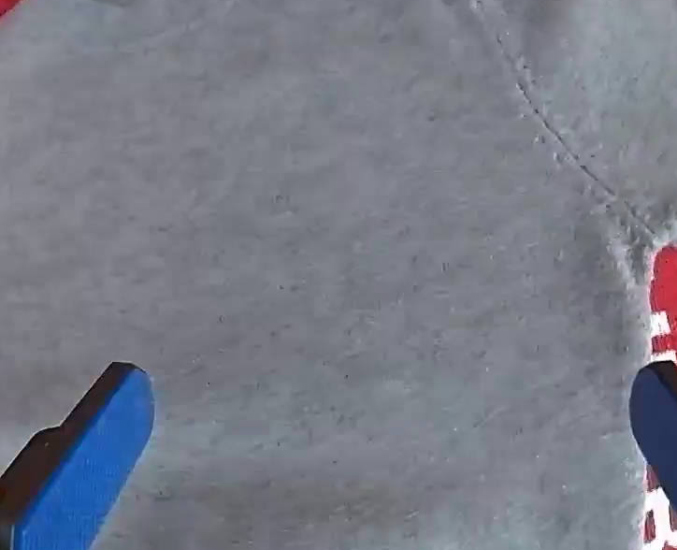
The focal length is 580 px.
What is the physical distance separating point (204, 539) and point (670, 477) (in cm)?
19.3

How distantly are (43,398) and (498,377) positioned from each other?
21.7cm

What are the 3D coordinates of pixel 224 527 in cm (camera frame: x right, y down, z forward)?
(-4.8, 10.5, 22.2)

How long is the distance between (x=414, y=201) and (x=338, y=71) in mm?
65

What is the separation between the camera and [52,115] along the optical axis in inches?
10.91

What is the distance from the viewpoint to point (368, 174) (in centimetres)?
21.7

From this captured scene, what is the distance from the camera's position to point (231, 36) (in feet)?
0.814

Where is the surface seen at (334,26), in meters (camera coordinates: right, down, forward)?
(-0.003, -0.105, 0.232)

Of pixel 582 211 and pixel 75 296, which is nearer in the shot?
pixel 582 211

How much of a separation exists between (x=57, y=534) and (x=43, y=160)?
24.4 centimetres

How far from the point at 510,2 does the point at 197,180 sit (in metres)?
0.150

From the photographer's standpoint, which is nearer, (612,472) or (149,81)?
(612,472)

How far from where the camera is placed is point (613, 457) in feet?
0.588

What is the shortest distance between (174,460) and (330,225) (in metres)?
0.122

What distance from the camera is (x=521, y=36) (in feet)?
0.665

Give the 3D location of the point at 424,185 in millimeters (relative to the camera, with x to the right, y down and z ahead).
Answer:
(32, -32, 210)

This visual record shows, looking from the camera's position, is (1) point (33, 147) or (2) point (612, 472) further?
(1) point (33, 147)

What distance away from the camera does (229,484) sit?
0.737 ft

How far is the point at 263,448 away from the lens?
0.728 feet

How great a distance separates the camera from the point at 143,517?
23.9 cm

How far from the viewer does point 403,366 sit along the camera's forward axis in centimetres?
20.7
